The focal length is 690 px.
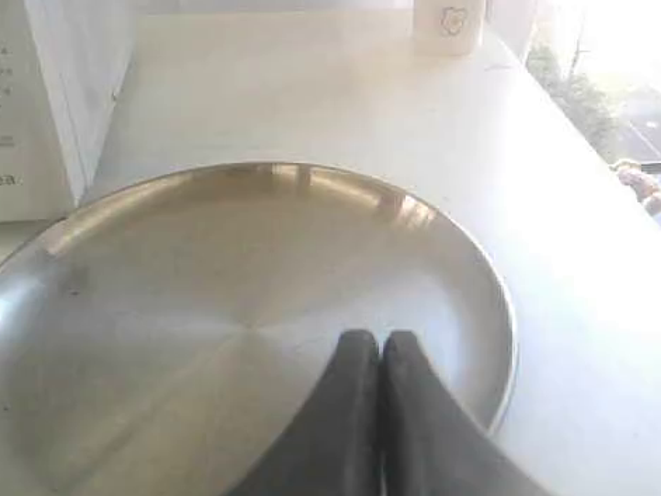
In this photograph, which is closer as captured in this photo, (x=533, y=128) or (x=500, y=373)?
(x=500, y=373)

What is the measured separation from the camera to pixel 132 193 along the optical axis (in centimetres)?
38.7

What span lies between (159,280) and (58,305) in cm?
4.7

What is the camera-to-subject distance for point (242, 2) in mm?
729

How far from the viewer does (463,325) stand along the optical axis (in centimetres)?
33.1

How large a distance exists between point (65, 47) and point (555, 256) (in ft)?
0.961

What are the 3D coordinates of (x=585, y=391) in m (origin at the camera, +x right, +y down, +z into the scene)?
(0.115, 0.064, 0.311)

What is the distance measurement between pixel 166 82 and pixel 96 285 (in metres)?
0.257

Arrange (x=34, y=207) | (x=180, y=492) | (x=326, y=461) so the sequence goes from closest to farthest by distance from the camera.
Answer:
1. (x=326, y=461)
2. (x=180, y=492)
3. (x=34, y=207)

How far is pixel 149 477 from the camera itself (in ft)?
0.896

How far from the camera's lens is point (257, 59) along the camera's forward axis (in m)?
0.603

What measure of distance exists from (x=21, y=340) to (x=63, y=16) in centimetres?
17.5

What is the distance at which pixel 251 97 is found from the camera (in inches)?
21.39

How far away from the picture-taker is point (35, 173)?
38.1 cm

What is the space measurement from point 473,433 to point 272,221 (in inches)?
12.35

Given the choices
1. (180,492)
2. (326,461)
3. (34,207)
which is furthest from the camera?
(34,207)

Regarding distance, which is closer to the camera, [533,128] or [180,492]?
[180,492]

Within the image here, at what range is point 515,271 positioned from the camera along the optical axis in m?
0.378

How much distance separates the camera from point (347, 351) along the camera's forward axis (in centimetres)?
10.9

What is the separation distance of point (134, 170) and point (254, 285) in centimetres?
14.9

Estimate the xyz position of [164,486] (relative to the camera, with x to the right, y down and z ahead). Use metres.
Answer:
(-0.061, 0.088, 0.270)

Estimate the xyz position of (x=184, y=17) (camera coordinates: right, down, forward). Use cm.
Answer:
(-14.4, -22.8, 68.1)

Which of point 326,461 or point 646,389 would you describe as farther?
point 646,389
